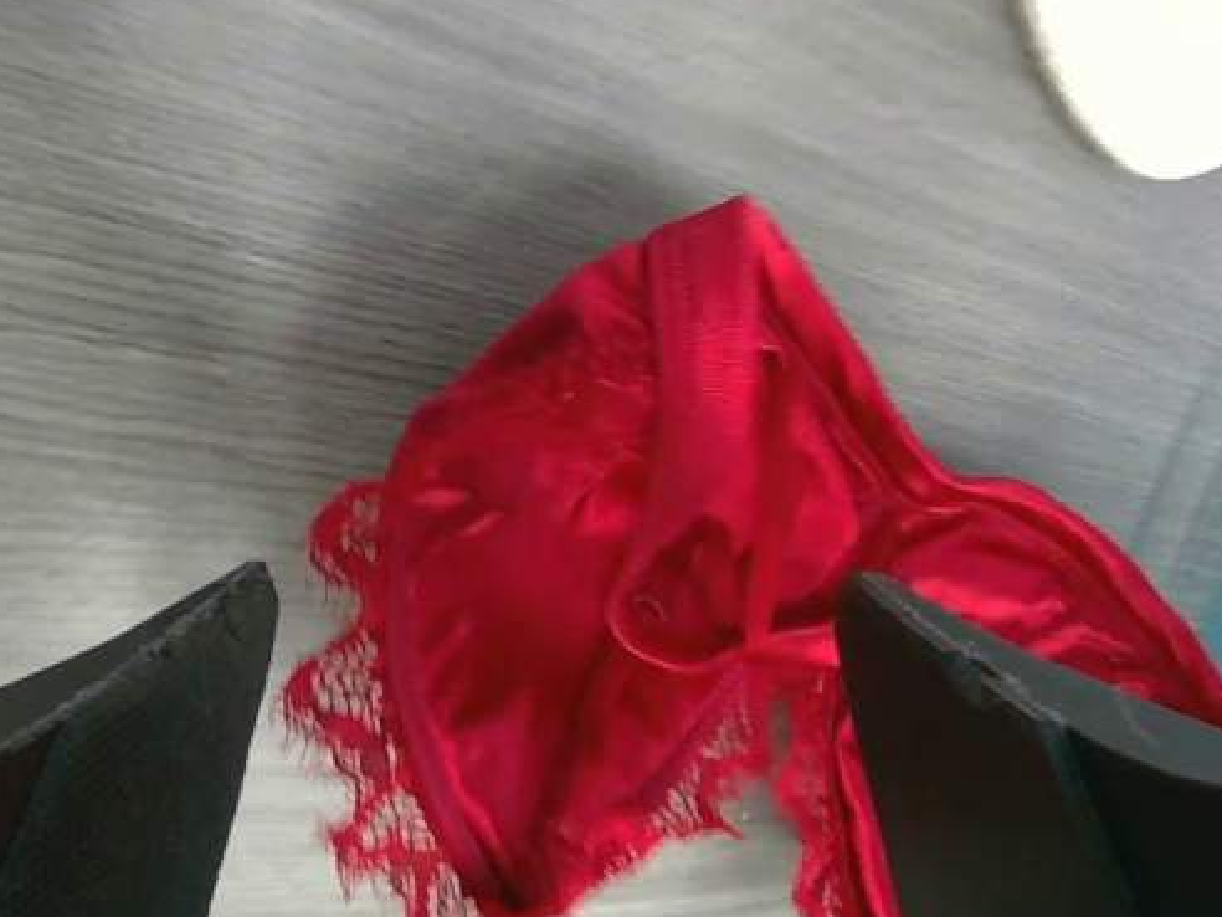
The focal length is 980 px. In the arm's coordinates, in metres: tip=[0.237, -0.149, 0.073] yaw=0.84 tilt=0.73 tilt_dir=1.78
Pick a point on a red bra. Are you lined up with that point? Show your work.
Red bra: pixel (609, 542)
Going straight down, the gripper lands at: (493, 529)
Error right in the image ≈ 0.022 m
Error up in the image ≈ -0.006 m
Image right, in the arm's axes = (cos(yaw), sin(yaw)) = (cos(0.84), sin(0.84)) = (0.667, 0.745)
Image up, in the arm's axes = (-sin(yaw), cos(yaw)) = (-0.745, 0.667)
Move = error right * image right + error up * image up = 0.022 * (0.667, 0.745) + (-0.006) * (-0.745, 0.667) = (0.019, 0.012) m
New position = tip + move = (0.237, -0.149) + (0.019, 0.012) = (0.256, -0.137) m
Length of the move = sqrt(0.019^2 + 0.012^2) = 0.022 m
Lined up (within 0.02 m)? 0.022 >= 0.02, so no
